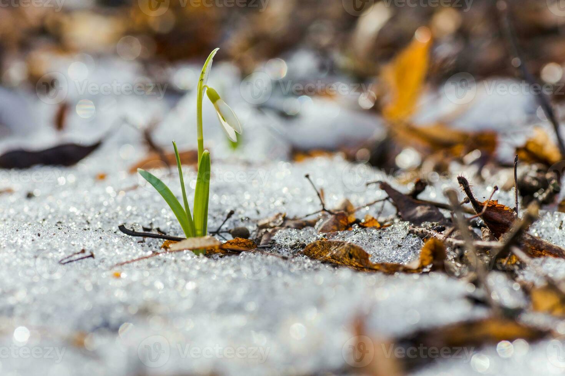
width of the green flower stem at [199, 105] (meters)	0.003
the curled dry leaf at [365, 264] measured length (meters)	0.072
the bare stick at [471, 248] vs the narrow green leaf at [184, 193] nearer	bare stick
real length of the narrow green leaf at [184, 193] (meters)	0.052
